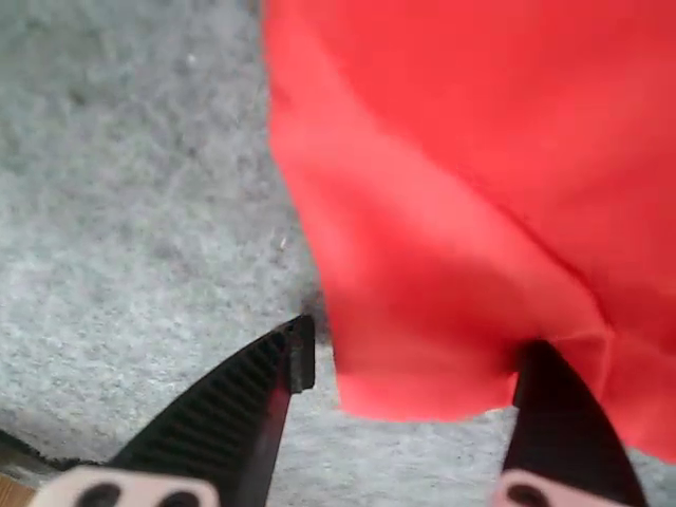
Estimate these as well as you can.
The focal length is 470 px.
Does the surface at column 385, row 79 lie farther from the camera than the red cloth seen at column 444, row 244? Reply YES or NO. NO
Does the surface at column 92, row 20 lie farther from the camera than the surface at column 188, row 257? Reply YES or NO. NO
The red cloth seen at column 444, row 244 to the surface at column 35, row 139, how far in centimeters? approx 8.3 centimeters
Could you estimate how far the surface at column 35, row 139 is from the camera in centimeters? Looks like 9.2 centimeters.
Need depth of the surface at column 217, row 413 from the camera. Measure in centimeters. Looks like 9.2 centimeters.
